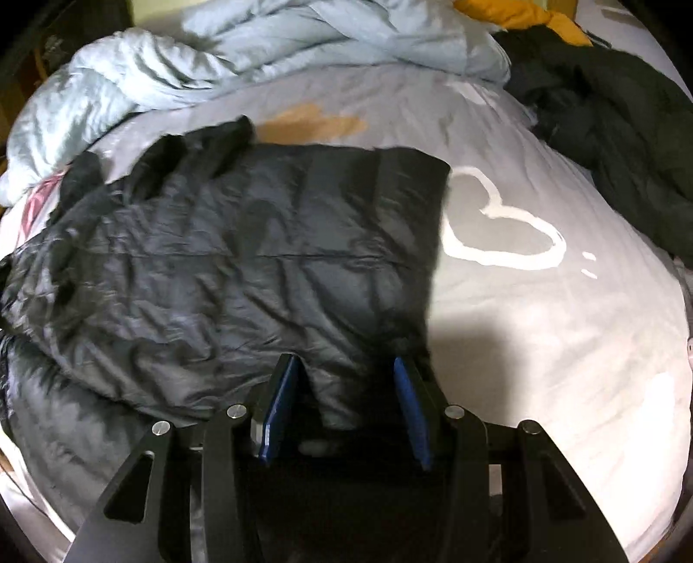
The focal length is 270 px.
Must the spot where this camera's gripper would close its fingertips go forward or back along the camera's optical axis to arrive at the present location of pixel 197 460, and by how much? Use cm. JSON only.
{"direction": "back", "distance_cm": 6.9}

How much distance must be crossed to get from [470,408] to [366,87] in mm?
446

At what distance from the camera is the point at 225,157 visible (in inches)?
8.37

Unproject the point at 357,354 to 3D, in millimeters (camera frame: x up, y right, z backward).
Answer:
(-31, 5, -130)

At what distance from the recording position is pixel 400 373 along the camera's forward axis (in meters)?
0.104

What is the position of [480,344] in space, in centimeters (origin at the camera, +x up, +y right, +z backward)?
(-3.2, 8.1, -14.5)

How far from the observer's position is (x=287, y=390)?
9.7 cm

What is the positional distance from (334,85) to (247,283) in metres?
0.389

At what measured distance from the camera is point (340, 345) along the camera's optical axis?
0.133 m

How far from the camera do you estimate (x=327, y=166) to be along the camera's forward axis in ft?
0.629

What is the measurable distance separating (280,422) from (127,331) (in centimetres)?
15.7

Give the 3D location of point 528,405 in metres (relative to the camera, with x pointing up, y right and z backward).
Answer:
(-0.069, 0.110, -0.123)

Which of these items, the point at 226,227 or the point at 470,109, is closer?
the point at 226,227

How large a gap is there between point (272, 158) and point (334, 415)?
0.207 m

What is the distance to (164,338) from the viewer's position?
0.470 ft

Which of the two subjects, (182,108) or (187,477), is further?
(182,108)

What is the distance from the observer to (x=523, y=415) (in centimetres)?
12.0

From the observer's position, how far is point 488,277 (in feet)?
0.546

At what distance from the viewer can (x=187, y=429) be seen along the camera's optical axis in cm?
6.9

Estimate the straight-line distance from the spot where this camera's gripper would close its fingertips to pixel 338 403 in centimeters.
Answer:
2.0

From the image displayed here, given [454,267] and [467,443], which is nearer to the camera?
[467,443]

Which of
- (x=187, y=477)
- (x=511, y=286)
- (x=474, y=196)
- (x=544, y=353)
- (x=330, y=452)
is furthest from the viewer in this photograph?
(x=474, y=196)

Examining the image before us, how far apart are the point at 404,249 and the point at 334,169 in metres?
0.088

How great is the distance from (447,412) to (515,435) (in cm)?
2.7

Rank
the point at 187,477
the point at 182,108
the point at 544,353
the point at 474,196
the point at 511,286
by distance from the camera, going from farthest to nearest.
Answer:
the point at 182,108
the point at 474,196
the point at 511,286
the point at 544,353
the point at 187,477

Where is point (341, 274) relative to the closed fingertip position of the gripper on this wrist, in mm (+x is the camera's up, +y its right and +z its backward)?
(46, -4, -21)

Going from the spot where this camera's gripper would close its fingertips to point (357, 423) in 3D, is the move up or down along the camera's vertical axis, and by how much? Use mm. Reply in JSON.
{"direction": "down", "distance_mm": 25}
